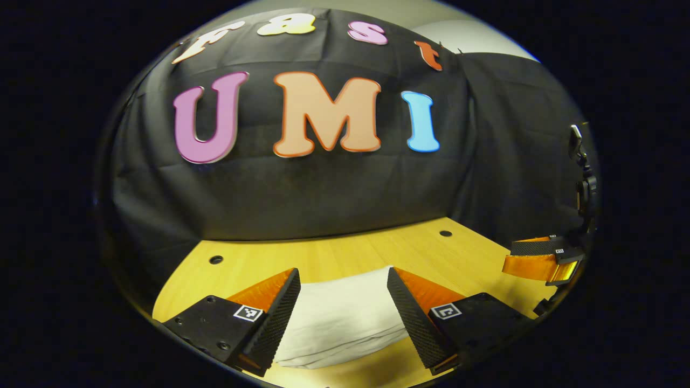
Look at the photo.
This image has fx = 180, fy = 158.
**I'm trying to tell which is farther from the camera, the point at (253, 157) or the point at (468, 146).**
The point at (468, 146)

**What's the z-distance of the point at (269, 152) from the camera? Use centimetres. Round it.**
43 centimetres

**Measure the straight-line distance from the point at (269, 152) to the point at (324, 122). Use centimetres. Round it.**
18 centimetres

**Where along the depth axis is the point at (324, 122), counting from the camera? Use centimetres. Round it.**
44 centimetres

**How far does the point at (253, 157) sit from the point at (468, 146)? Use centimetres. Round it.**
90 centimetres

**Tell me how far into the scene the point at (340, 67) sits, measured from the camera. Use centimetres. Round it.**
40 centimetres

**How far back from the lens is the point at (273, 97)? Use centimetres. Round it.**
38 centimetres

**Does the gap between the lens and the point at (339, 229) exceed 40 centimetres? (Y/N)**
Y

